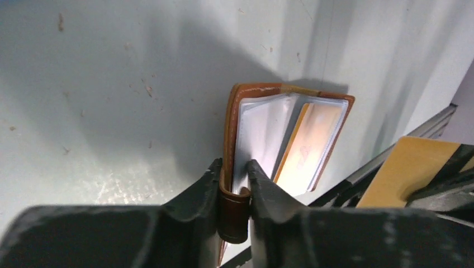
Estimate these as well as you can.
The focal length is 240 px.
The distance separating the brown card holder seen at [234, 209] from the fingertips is 4.5 cm.
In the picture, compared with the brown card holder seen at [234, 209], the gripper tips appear higher.
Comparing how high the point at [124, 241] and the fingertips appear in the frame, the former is lower.
